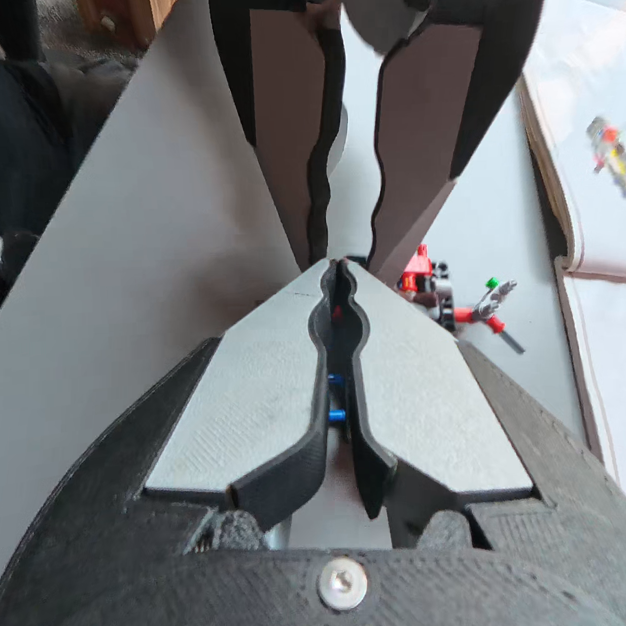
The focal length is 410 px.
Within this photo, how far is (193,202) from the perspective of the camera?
0.665ft

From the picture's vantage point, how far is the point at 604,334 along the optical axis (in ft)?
0.719

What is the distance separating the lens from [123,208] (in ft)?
0.641

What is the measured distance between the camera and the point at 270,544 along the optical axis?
160 mm

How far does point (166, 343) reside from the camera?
180mm

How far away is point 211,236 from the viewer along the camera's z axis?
199 millimetres

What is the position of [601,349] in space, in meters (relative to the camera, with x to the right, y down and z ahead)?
(0.161, 0.020, 0.215)

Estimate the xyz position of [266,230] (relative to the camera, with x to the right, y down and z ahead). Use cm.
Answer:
(-2.2, -4.2, 20.5)

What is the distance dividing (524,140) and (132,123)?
239 mm

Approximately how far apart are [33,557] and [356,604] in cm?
4.4

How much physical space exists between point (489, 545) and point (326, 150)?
129 mm

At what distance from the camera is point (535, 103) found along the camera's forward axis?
0.847 ft

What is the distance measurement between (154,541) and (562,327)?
9.13 inches

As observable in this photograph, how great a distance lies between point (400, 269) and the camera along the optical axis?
0.511 ft

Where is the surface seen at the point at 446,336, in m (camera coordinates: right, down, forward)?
(0.032, 0.005, 0.096)

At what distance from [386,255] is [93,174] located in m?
0.146

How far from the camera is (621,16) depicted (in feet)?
1.079
